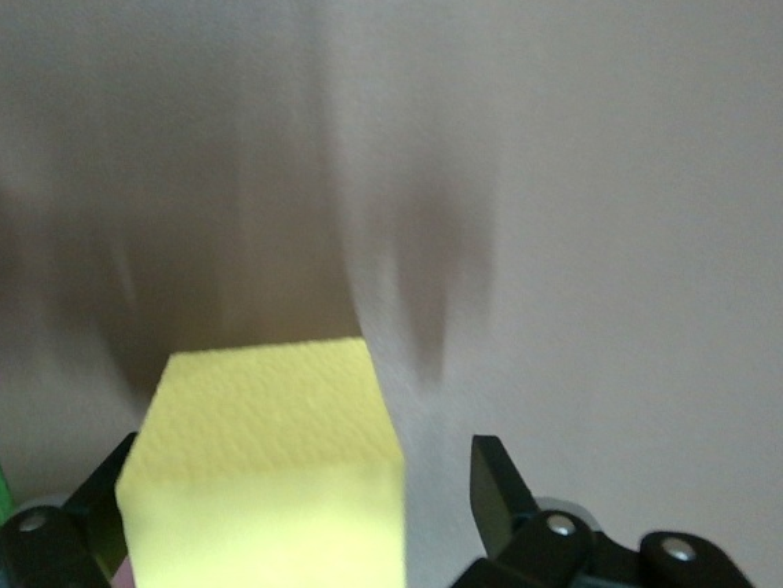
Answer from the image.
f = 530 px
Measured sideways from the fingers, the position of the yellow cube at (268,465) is 6 mm left.
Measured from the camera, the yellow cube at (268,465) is 109 mm away.
